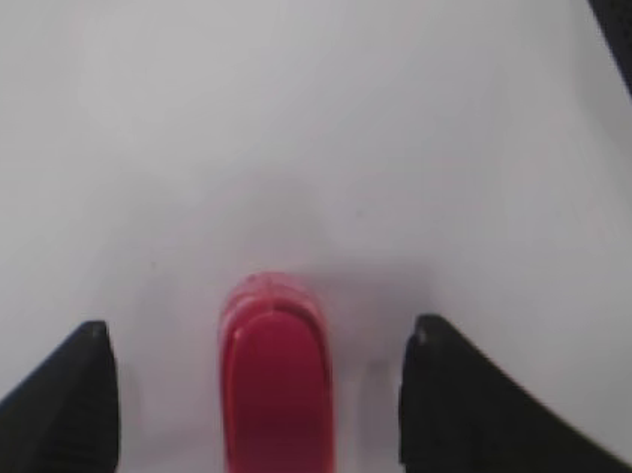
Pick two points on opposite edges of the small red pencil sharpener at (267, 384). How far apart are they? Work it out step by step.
Real size: about 1.9 cm
Endpoints: (222, 387), (332, 381)
Size in the image = sqrt((332 - 222)^2 + (387 - 381)^2) = 110 px
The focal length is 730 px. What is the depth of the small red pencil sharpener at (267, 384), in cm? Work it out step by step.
Depth = focal length * real size / size in the image = 730 * 1.9 / 110 = 12.6 cm
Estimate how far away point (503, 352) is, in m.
0.161
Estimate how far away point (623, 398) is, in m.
0.161
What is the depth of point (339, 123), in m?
0.164
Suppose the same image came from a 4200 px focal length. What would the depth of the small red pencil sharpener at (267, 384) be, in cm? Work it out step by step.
Depth = focal length * real size / size in the image = 4200 * 1.9 / 110 = 72.5 cm
